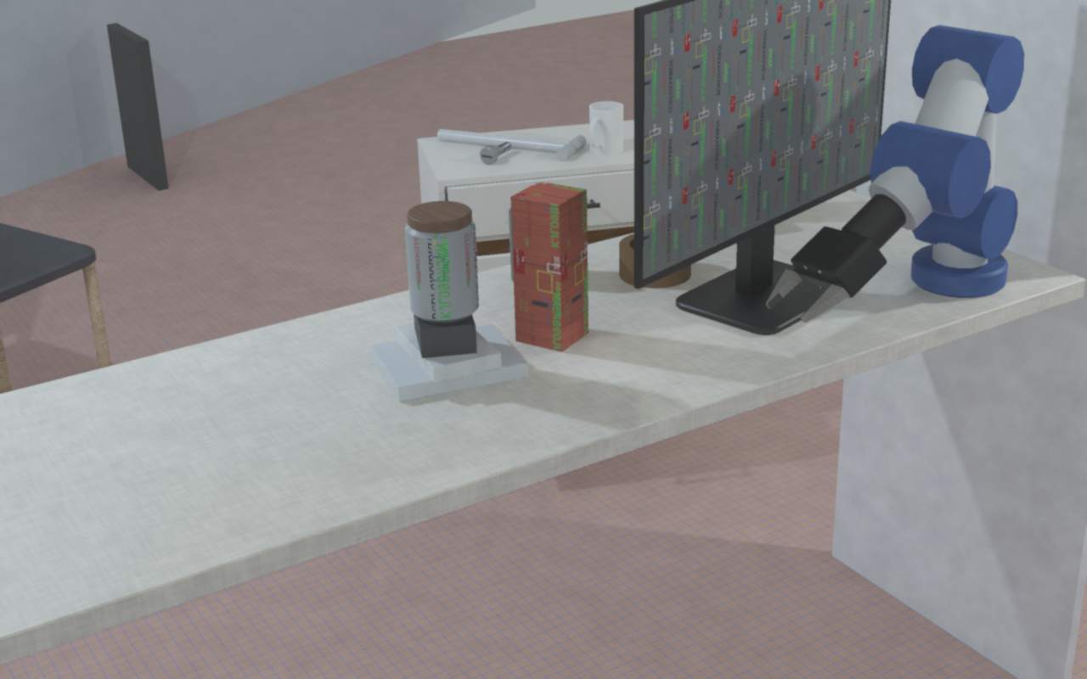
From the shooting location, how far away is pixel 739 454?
3.282 metres

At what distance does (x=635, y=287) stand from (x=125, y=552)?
69.8cm

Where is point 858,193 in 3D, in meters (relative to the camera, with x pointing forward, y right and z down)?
(2.480, 0.525, -0.243)

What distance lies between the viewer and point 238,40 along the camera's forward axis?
580.6cm

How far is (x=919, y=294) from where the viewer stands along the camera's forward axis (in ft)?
6.854

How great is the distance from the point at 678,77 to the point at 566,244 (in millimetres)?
255

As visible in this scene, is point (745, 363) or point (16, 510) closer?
point (16, 510)

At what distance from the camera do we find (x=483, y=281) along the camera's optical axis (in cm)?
217.1

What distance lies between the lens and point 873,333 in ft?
6.466

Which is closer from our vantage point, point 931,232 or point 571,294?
point 571,294

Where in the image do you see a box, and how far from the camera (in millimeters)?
[550,265], 1899 millimeters

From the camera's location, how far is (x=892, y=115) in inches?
97.42

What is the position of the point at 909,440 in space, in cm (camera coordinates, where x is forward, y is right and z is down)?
(263.4, 64.8, 18.0)

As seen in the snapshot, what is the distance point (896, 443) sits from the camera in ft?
8.742

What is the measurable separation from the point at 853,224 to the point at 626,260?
41.4cm

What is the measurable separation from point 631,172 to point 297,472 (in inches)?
62.10

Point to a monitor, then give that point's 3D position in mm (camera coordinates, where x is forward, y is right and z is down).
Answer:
(748,137), at (1945, 268, -264)

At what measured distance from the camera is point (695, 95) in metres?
1.835

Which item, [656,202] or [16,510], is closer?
[16,510]
